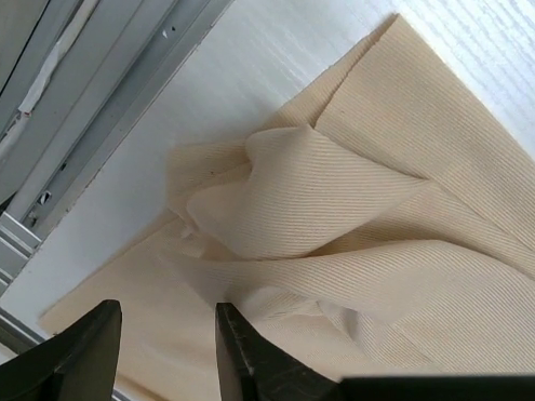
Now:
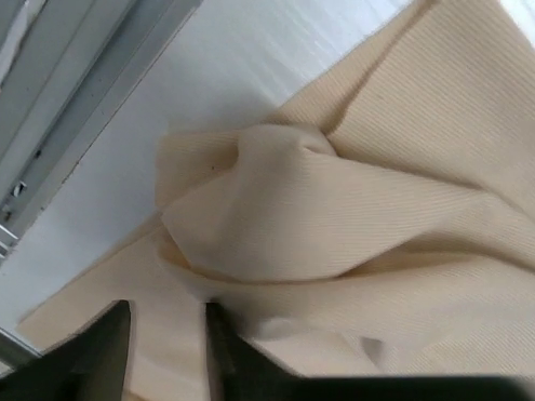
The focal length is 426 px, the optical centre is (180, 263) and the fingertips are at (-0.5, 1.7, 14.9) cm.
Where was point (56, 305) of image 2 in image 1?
[74, 299]
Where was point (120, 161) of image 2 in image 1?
[135, 169]
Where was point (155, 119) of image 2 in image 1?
[165, 134]
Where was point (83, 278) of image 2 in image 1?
[99, 273]
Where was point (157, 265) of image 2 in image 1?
[164, 259]
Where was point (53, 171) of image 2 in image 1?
[75, 181]
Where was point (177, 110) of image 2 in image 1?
[184, 127]
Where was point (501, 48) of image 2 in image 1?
[430, 75]
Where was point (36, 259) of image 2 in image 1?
[57, 259]
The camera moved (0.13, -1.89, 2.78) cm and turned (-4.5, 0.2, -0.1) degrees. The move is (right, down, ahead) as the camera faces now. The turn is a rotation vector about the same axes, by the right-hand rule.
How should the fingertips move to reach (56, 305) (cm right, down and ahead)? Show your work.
Same point in image 1: (74, 299)
Lens distortion: small
Corrected for the turn = (74, 299) rotated by (4.5, -0.2, 0.1) degrees = (73, 265)
Shift in y = 265 - 305 = -40 px
Pixels from centre = 265 - 263 = 2 px
Depth = (focal length * move down - pixels from centre * move ahead) / shift = (426 * (-1.89) - 2 * 2.78) / (-40) = (-805.14 - 5.56) / (-40) = -810.7 / (-40) = 20.3 cm
Right of the camera = (x - centre x) * depth / focal length = (56 - 180) * 20.3 / 426 = -5.9 cm
Down from the camera = (y - centre y) * depth / focal length = (305 - 263) * 20.3 / 426 = 2.0 cm
From the fingertips = (right, down, depth) - fingertips = (-5.9, 2.0, 20.3) - (-0.5, 1.7, 14.9) = (-5.4, 0.3, 5.4) cm
Between the fingers? no
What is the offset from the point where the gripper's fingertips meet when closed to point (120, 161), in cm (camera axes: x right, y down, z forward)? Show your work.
Same point in image 1: (135, 169)
Lens distortion: small
Corrected for the turn = (135, 169) rotated by (4.5, -0.2, 0.1) degrees = (133, 133)
Shift in y = 133 - 161 = -28 px
Pixels from centre = 133 - 263 = -130 px
Depth = (focal length * move down - pixels from centre * move ahead) / shift = (426 * (-1.89) - (-130) * 2.78) / (-28) = (-805.14 - (-361.4)) / (-28) = -443.74 / (-28) = 15.8 cm
Right of the camera = (x - centre x) * depth / focal length = (120 - 180) * 15.8 / 426 = -2.2 cm
Down from the camera = (y - centre y) * depth / focal length = (161 - 263) * 15.8 / 426 = -3.8 cm
From the fingertips = (right, down, depth) - fingertips = (-2.2, -3.8, 15.8) - (-0.5, 1.7, 14.9) = (-1.7, -5.5, 0.9) cm
Between the fingers? no
